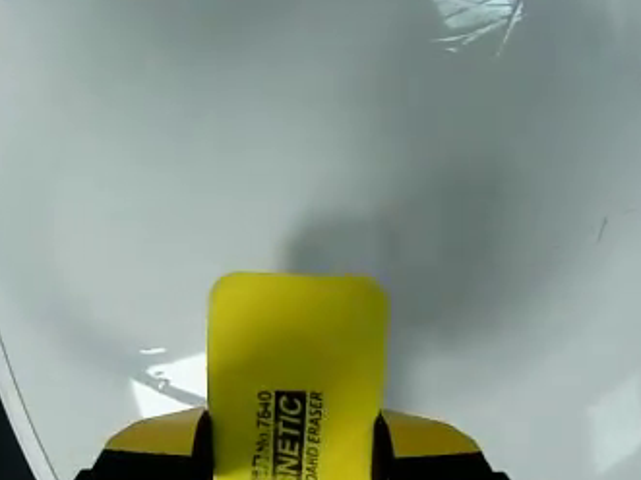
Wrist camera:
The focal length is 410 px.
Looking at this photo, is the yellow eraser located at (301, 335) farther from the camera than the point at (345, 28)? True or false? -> false
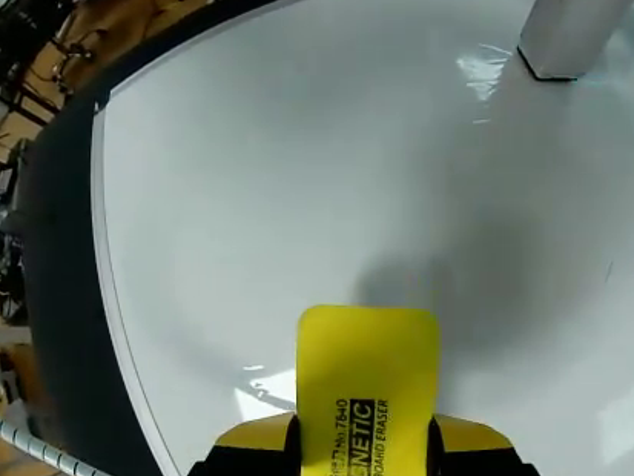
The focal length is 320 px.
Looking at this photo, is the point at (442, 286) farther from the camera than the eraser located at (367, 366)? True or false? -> true
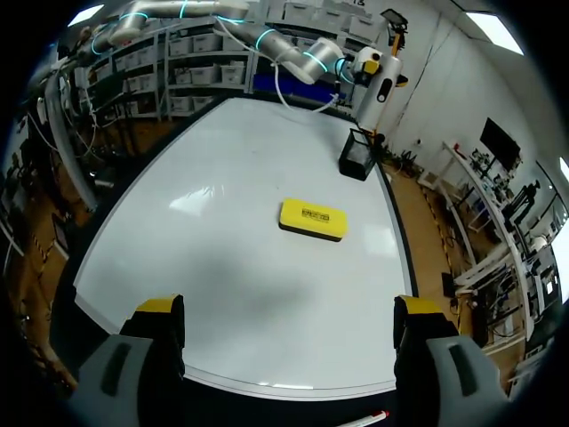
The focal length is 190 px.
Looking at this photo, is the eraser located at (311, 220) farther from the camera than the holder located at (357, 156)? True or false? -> false
